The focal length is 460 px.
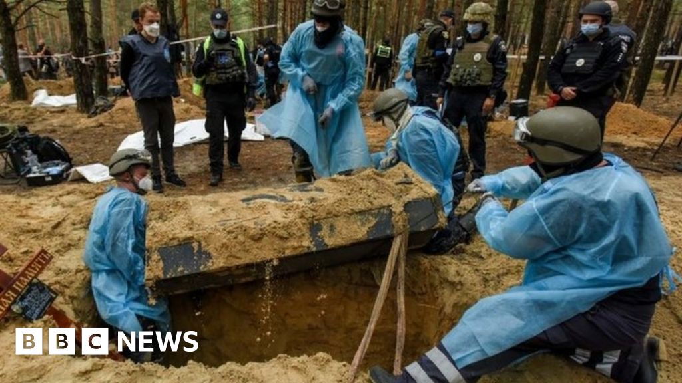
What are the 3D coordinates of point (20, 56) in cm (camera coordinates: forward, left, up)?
(1555, 1086, 459)

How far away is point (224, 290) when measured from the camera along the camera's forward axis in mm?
3518

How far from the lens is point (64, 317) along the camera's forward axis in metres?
2.69

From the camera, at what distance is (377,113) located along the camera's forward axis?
3787 millimetres

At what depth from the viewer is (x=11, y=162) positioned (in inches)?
233

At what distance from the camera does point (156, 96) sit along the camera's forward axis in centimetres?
493

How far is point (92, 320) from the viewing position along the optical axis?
10.2 feet

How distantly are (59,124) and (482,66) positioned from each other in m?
8.22

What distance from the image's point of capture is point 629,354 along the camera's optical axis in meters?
2.21

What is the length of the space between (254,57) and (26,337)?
1356cm

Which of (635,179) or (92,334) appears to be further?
(92,334)

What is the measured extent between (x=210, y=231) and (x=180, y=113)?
7.60 metres

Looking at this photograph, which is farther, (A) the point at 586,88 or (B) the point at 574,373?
(A) the point at 586,88

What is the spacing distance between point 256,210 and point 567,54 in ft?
12.1

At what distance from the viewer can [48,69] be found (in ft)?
59.9

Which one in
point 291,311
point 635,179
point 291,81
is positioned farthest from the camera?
point 291,81

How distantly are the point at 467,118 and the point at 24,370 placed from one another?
4544 mm

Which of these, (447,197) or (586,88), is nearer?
(447,197)

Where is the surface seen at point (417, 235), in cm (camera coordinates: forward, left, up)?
(332, -55, -32)

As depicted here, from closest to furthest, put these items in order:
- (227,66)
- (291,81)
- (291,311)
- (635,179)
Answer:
(635,179)
(291,311)
(291,81)
(227,66)

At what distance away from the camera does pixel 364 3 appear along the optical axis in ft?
52.0

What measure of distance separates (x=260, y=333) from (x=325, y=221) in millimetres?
1297

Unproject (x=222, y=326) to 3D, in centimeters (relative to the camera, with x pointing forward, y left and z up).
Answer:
(365, 95, -108)
